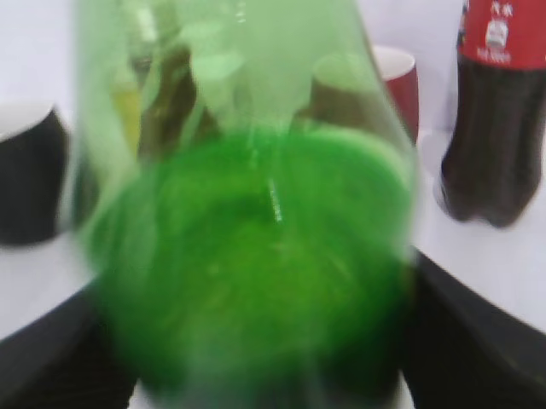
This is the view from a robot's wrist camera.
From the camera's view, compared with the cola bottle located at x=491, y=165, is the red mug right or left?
left
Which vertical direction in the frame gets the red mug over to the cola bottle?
down
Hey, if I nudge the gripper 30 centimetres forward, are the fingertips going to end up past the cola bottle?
Yep
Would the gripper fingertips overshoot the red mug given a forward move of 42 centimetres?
Yep
